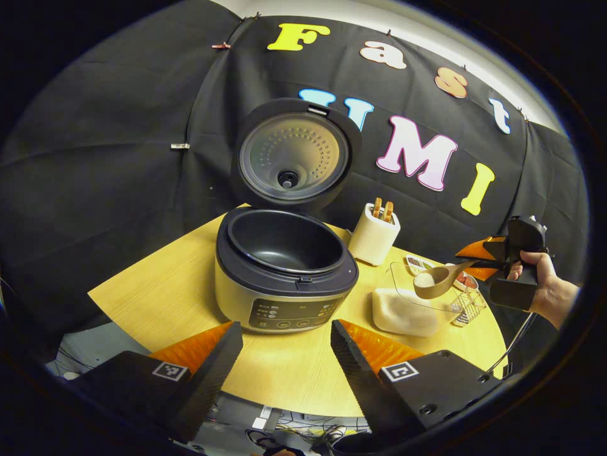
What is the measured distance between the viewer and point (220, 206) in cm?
92.6

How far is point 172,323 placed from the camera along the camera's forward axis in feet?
0.81

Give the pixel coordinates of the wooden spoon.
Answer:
(438, 280)

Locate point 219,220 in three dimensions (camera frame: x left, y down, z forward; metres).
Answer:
(0.281, -0.029, 0.638)

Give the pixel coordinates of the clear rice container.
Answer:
[406,311]

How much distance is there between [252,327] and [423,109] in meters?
1.08

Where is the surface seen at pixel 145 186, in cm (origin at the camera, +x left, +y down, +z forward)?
(66.8, -20.7, 64.7)

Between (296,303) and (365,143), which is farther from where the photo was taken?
(365,143)

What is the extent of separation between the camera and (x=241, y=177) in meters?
0.35

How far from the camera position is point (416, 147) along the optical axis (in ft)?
2.40

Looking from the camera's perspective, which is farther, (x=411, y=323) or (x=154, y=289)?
(x=411, y=323)

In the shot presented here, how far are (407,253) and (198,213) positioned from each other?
1027mm

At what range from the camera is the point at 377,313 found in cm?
38.6

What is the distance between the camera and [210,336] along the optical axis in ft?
0.34

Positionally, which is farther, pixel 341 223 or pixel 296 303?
pixel 341 223

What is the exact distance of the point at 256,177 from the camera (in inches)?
14.85

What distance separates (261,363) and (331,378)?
0.12 meters

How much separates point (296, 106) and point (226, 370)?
0.37 metres

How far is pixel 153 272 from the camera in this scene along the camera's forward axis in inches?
12.99

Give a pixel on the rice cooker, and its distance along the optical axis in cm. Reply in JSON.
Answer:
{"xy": [287, 278], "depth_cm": 24.8}
